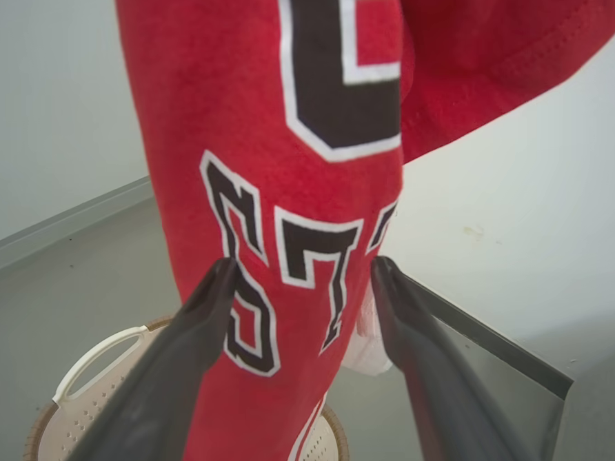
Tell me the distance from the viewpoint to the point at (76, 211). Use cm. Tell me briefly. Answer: 68.0 cm.
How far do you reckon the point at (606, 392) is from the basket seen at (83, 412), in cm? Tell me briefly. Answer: Estimated: 71.5 cm.
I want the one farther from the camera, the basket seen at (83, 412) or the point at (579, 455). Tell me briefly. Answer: the point at (579, 455)
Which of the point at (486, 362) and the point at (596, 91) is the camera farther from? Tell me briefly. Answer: The point at (486, 362) sits farther back.
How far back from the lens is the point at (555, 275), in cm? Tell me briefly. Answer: 46.6 cm or so.
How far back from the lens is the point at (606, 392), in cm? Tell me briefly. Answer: Roughly 47.4 cm.
